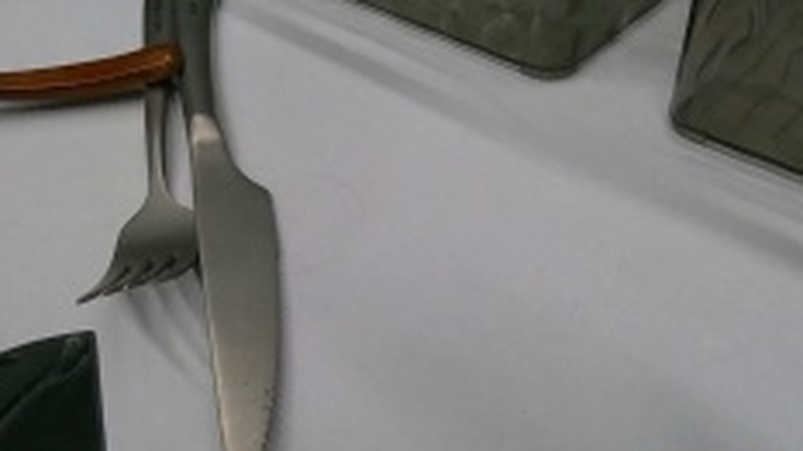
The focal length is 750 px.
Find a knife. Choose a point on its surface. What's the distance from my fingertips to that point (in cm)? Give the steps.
Where the fingertips would meet: pixel (433, 346), depth ≈ 11.2 cm
Knife: pixel (232, 197), depth ≈ 20.5 cm
Forward = object depth - fingertip depth = 20.5 - 11.2 = 9.3 cm
Right of the fingertips ≈ -4.8 cm
Down from the fingertips ≈ -3.5 cm
Straight-line distance = sqrt(forward^2 + right^2 + down^2) = sqrt(9.3^2 + (-4.8)^2 + (-3.5)^2) = 11.0 cm
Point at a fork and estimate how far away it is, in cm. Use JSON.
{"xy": [153, 253], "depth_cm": 19.5}
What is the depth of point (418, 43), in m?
0.252
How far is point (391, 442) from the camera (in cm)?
15.4
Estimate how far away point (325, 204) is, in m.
0.204
